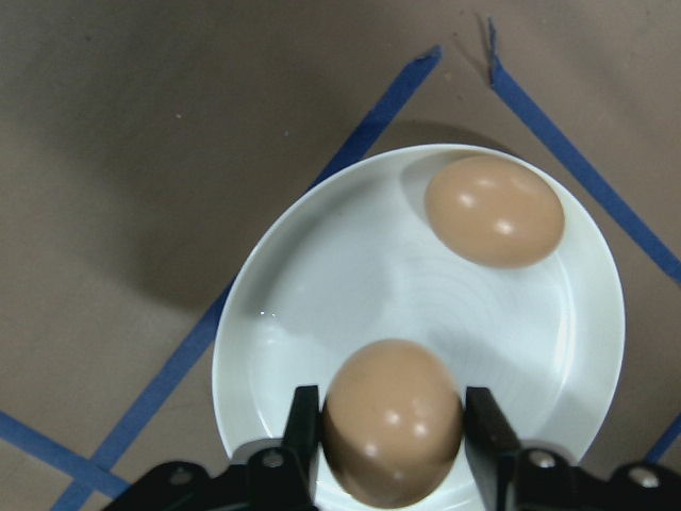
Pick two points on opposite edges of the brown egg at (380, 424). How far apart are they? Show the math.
Physical size ≈ 3.8 cm
Edges: (324, 424), (462, 424)
Apparent size = 462 − 324 = 138 px
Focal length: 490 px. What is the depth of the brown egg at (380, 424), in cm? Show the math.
Depth = focal length × physical size / apparent size = 490 × 3.8 / 138 = 13.5 cm
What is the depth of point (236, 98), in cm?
19.0
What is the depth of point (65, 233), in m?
0.19
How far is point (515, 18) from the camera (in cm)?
20.8
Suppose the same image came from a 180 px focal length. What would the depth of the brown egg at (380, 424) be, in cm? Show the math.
Depth = focal length × physical size / apparent size = 180 × 3.8 / 138 = 5.0 cm
